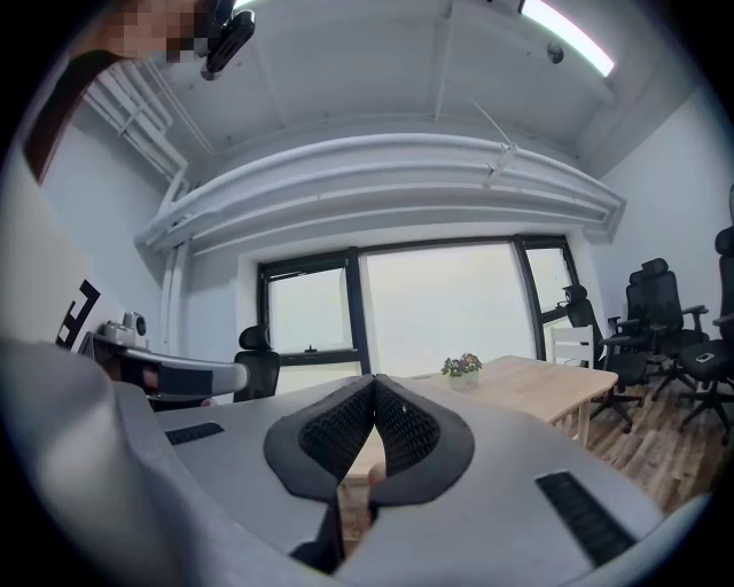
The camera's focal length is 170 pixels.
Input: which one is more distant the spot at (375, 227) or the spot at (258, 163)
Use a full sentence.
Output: Out of the spot at (375, 227) and the spot at (258, 163), the one further from the camera is the spot at (375, 227).
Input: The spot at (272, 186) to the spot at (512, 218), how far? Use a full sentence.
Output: The estimated distance from the spot at (512, 218) to the spot at (272, 186) is 186 centimeters.
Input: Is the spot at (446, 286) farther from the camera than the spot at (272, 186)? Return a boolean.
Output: True
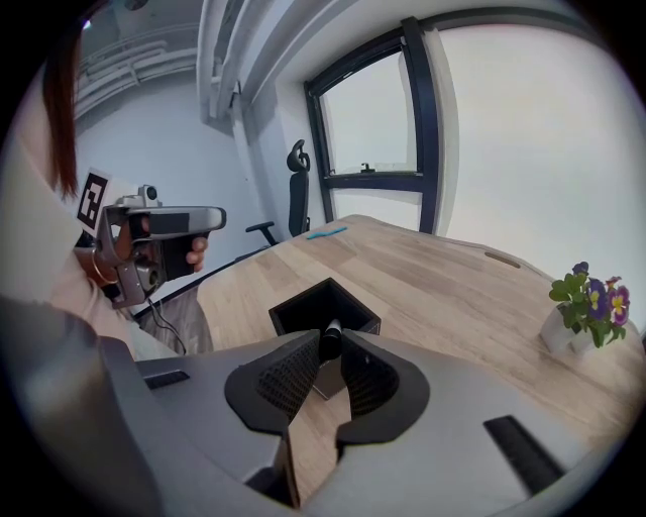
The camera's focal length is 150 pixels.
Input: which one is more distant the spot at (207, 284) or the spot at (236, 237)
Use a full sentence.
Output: Out of the spot at (207, 284) and the spot at (236, 237), the one further from the camera is the spot at (236, 237).
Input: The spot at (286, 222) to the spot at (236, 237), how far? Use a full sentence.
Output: The estimated distance from the spot at (236, 237) to the spot at (286, 222) is 83 centimeters.
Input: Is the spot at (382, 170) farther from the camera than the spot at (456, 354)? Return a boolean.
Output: True
